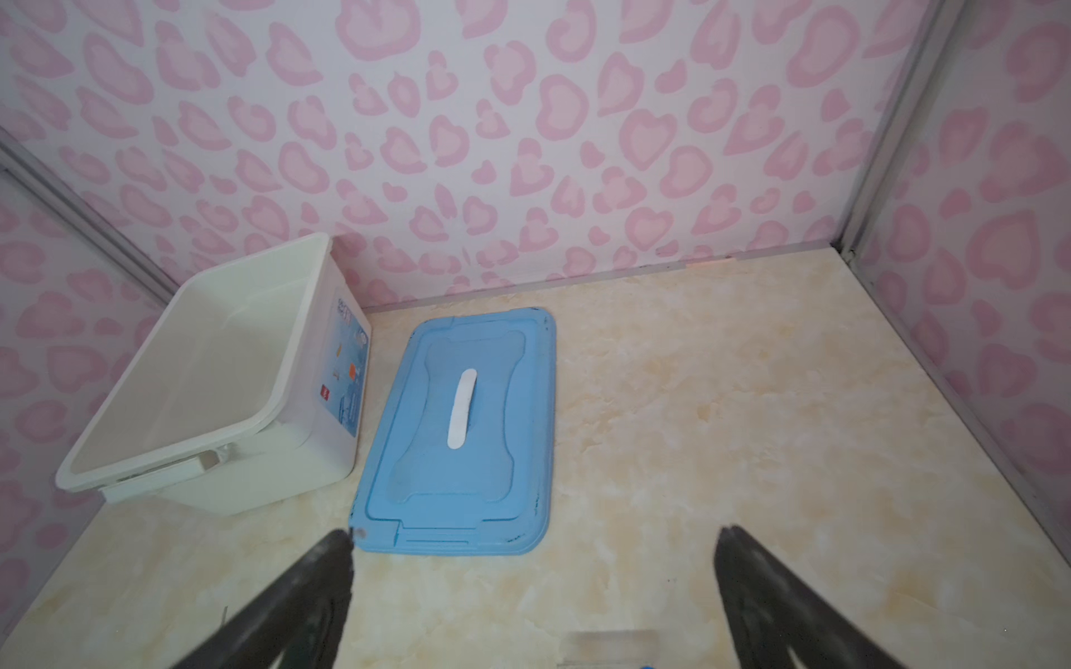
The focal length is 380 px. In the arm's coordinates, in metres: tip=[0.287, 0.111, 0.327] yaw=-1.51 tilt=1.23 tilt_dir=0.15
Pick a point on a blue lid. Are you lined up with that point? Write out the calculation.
Blue lid: at (444, 500)
Where the gripper would land if lowered vertically: (616, 661)
Gap right in the picture ~ -0.172 m
Gap up in the picture ~ 0.139 m
Picture right, in the arm's axes = (cos(yaw), sin(yaw)) = (cos(-1.51), sin(-1.51)) = (0.061, -0.998)
Picture up, in the arm's axes = (-sin(yaw), cos(yaw)) = (0.998, 0.061)
Move = gap right * picture right + gap up * picture up = -0.172 * (0.061, -0.998) + 0.139 * (0.998, 0.061) = (0.128, 0.180) m
New position = tip + move = (0.287, 0.111) + (0.128, 0.180) = (0.415, 0.291) m
Length of the move = sqrt(0.128**2 + 0.180**2) = 0.221 m
Lined up (within 0.02 m)? 0.221 >= 0.02, so no
